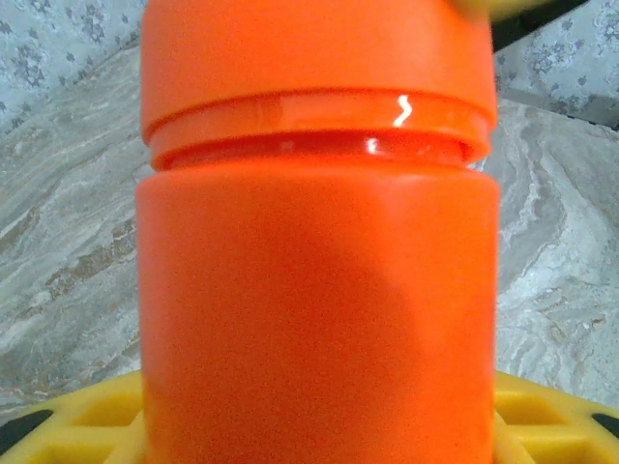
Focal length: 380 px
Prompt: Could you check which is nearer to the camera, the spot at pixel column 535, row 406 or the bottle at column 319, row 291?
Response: the bottle at column 319, row 291

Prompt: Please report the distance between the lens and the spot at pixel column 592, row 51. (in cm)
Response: 51.2 centimeters

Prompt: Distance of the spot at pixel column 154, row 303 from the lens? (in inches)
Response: 2.2 inches

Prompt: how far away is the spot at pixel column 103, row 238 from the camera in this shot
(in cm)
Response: 36.8 centimeters

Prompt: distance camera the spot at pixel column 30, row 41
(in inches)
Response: 18.0 inches

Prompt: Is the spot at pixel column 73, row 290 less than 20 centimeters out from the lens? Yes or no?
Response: no

